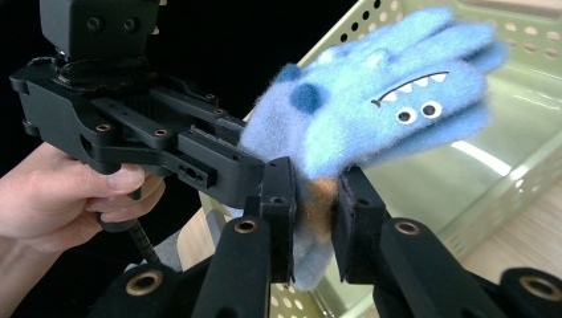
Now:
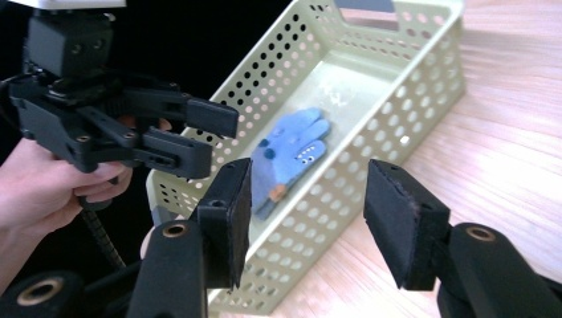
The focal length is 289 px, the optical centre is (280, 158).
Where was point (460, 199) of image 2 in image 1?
out of view
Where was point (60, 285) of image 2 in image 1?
on the gripper
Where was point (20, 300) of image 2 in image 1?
on the gripper
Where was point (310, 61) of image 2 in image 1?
hidden
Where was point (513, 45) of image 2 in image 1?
out of view
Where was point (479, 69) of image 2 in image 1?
out of view
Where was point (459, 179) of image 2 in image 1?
out of view
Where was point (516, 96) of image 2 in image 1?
out of view
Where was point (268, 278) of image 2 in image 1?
out of view
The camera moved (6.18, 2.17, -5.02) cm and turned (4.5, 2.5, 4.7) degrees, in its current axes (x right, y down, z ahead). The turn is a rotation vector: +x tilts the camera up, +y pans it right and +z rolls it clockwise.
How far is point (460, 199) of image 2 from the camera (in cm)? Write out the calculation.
In image 1: out of view, so can't triangulate
Depth ≈ 20.8 cm
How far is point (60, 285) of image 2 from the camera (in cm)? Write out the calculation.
In image 1: it moves with the camera, so can't triangulate
Depth ≈ 5.2 cm
